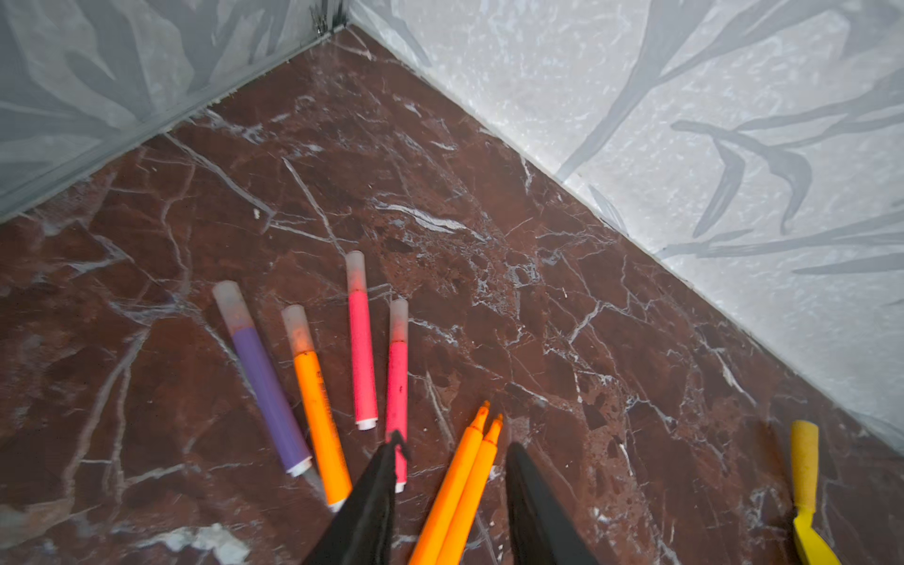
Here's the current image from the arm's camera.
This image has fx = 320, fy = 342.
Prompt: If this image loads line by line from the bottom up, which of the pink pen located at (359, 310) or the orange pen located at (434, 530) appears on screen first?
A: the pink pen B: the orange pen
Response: B

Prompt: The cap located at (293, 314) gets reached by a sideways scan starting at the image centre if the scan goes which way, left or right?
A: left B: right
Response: A

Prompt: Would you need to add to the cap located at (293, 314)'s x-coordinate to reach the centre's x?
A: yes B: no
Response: A

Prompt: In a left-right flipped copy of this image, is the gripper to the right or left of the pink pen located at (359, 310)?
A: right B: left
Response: B

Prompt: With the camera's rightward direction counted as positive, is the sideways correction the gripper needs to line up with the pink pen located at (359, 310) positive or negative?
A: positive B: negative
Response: B

